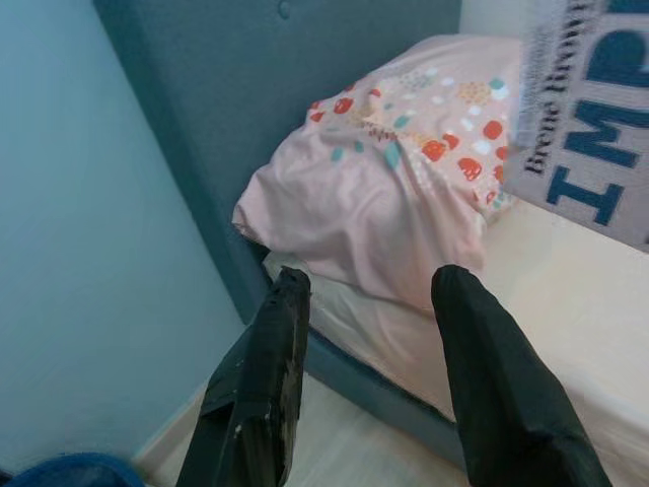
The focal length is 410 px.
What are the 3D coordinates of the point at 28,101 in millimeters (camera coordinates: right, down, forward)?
(-351, -165, 484)

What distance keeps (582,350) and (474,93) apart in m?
0.387

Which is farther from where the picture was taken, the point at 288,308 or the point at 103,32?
the point at 103,32

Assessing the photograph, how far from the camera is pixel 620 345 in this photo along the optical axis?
47.7cm

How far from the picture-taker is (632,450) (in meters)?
0.436

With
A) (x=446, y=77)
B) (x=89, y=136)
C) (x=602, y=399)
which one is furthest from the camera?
(x=446, y=77)

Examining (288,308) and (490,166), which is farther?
(490,166)

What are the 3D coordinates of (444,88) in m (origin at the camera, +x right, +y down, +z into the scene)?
(0.180, -0.235, 0.633)

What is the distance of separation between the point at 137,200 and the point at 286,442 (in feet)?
2.031

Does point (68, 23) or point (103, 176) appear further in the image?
point (103, 176)

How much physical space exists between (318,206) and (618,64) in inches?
15.19

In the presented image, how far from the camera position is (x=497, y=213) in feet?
1.822

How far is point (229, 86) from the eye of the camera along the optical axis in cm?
56.0

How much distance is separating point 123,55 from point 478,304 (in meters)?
0.568

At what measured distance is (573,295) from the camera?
52.5 centimetres

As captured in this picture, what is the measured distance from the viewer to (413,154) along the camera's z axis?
52.1cm

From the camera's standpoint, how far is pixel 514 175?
299 millimetres

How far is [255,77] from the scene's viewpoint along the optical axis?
590 millimetres

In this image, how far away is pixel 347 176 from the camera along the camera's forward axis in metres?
0.555

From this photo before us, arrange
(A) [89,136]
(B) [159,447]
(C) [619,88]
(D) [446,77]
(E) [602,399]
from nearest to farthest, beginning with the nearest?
1. (C) [619,88]
2. (E) [602,399]
3. (A) [89,136]
4. (D) [446,77]
5. (B) [159,447]

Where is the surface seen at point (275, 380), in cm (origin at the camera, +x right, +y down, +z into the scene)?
(-0.8, 2.2, 6.7)

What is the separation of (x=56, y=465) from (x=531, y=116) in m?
0.757
